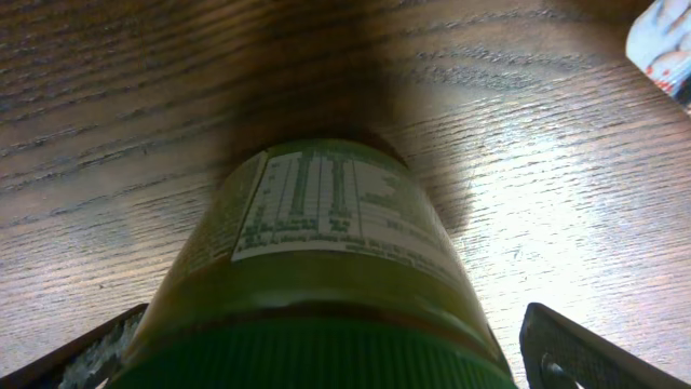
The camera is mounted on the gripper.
Operator: To shift a digital zoom from framing the green-lidded jar located at (x=315, y=296) to framing the red packet located at (x=659, y=42), which horizontal direction must the view pan in the image, left or right?
Robot: Right
Operator: If you read the image row by row starting at the bottom edge, which of the green-lidded jar located at (x=315, y=296) or the red packet located at (x=659, y=42) comes up first?
Robot: The green-lidded jar
Operator: If the image is given a quarter turn clockwise, would the red packet located at (x=659, y=42) end up below or above the green-lidded jar located at (x=315, y=296)?
Robot: Below
Operator: If you index the photo as a matrix with rows counted from the top, does the green-lidded jar located at (x=315, y=296) sit in a later row than the red packet located at (x=659, y=42)?
Robot: Yes
